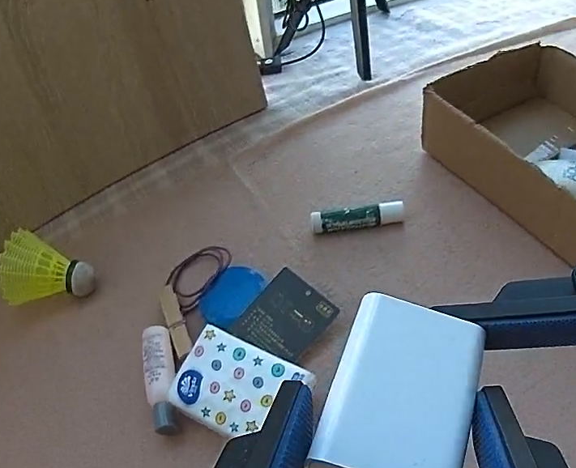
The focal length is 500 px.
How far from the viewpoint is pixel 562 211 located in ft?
0.97

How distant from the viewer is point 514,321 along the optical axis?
0.11 m

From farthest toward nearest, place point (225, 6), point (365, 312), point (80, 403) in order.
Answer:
1. point (225, 6)
2. point (80, 403)
3. point (365, 312)

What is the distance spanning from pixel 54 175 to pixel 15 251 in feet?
0.35

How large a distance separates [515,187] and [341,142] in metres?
0.17

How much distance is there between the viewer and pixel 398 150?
1.417 ft

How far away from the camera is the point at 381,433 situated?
10.1 centimetres

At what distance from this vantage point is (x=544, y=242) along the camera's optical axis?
1.090 feet

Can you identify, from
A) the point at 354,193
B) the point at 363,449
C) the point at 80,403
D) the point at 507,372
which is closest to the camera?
the point at 363,449

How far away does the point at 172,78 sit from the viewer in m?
0.45

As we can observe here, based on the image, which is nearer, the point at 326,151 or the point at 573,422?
the point at 573,422

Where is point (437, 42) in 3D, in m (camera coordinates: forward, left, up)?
(0.574, -0.178, 0.244)

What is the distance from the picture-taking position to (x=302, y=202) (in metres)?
0.41

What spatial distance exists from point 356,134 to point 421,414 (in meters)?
0.38

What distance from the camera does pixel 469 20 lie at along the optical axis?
614mm

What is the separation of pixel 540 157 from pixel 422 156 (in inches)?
4.16

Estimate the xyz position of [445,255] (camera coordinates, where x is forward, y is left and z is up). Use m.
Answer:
(0.344, -0.112, -0.015)

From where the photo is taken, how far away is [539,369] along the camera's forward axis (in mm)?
271

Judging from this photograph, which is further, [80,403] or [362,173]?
[362,173]

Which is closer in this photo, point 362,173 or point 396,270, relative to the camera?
point 396,270

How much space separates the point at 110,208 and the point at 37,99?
12.4 centimetres

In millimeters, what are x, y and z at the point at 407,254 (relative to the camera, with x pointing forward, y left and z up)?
(352, -86, -15)

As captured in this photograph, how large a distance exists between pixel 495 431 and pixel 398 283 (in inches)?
9.68
